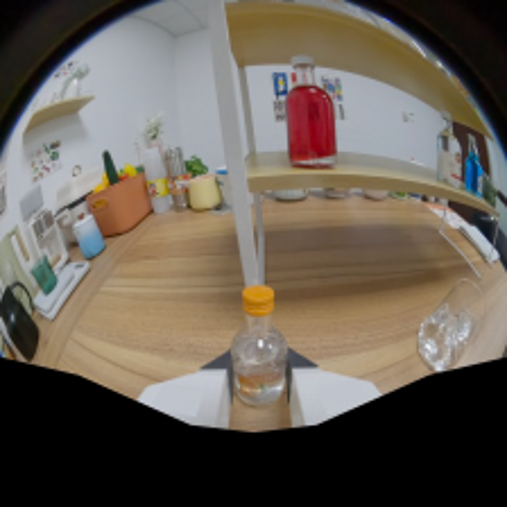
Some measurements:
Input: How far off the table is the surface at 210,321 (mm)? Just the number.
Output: 0
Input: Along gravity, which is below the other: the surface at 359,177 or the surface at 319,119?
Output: surface at 359,177
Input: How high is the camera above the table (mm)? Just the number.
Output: 184
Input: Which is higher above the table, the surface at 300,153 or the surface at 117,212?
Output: surface at 300,153
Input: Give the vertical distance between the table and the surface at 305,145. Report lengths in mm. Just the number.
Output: 177
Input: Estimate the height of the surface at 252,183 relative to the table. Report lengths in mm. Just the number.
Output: 155
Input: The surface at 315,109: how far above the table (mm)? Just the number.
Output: 205
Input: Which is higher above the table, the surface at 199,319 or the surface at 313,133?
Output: surface at 313,133
